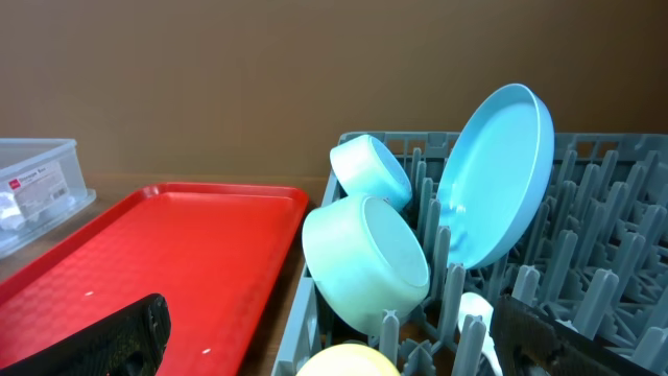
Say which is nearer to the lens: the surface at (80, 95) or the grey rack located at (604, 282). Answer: grey rack located at (604, 282)
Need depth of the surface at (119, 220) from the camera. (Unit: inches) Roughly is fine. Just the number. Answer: 20
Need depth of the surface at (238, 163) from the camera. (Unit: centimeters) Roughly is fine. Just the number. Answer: 64
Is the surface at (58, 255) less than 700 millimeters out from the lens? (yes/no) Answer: Yes.
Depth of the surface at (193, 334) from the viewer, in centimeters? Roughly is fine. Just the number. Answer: 31
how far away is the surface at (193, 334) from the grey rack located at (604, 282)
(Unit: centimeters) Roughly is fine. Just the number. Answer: 34
